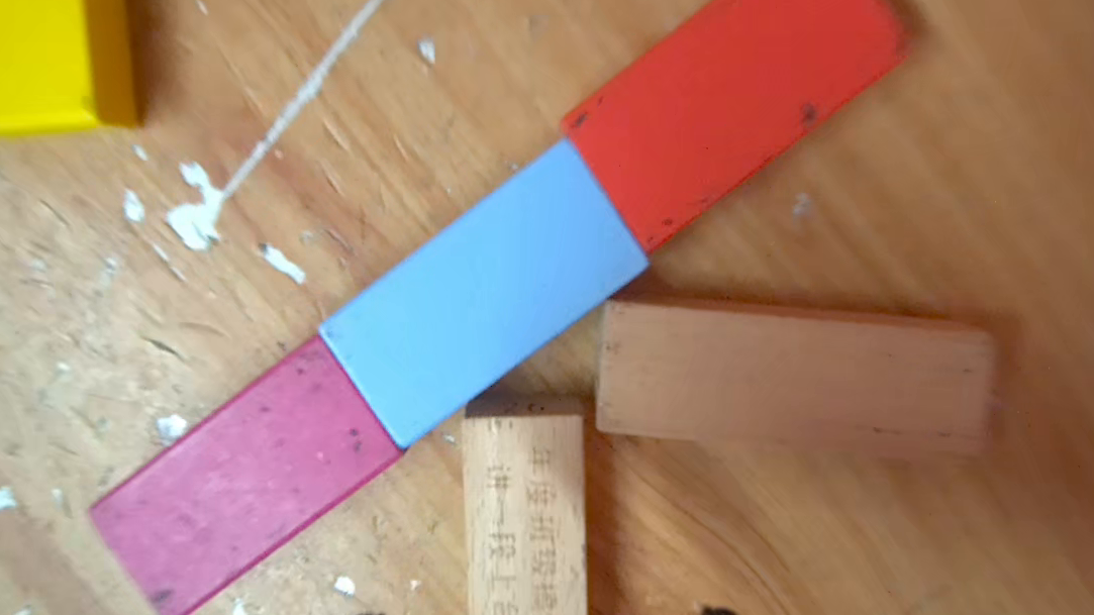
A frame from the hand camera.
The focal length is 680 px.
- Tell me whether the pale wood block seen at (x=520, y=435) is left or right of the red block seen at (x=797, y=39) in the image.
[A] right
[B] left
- B
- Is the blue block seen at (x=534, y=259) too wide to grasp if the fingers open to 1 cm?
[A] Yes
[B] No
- A
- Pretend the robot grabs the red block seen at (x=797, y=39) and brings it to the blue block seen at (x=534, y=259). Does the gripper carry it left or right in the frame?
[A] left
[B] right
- A
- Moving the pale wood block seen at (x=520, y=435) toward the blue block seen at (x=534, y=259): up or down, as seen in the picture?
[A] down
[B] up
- B
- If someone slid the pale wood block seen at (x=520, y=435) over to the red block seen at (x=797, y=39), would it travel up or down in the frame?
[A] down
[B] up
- B
